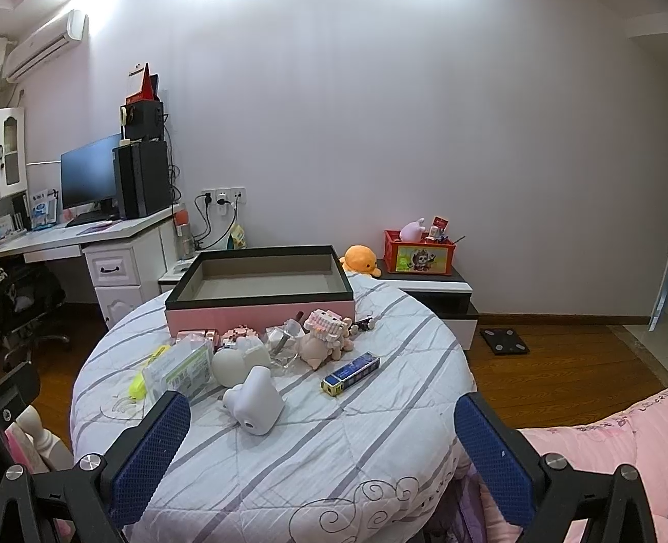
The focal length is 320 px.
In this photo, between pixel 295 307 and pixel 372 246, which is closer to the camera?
pixel 295 307

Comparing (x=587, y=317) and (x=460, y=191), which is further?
(x=587, y=317)

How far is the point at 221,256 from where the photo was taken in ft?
2.083

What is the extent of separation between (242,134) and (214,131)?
16.1cm

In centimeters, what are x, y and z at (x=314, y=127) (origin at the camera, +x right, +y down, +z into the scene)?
(-9.2, -72.9, 148.0)

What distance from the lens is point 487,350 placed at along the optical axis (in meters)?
1.584

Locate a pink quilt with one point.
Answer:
[657,446]

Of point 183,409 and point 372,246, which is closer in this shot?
point 183,409

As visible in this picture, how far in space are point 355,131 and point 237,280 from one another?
3.831ft

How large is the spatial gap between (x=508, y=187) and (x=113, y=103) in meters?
2.347

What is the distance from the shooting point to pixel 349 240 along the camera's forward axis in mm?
1685

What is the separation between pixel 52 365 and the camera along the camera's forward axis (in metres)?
1.255

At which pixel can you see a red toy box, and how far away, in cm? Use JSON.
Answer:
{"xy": [418, 257], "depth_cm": 148.6}

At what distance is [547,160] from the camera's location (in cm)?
149.3

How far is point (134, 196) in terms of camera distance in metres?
1.251

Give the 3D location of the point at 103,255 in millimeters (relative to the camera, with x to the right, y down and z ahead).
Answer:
(-1009, -100, 1126)

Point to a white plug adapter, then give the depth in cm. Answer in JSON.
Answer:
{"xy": [255, 401], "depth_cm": 27.2}

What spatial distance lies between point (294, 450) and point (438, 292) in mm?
1217

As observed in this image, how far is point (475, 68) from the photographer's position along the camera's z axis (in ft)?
4.392

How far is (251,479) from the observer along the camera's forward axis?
222 mm
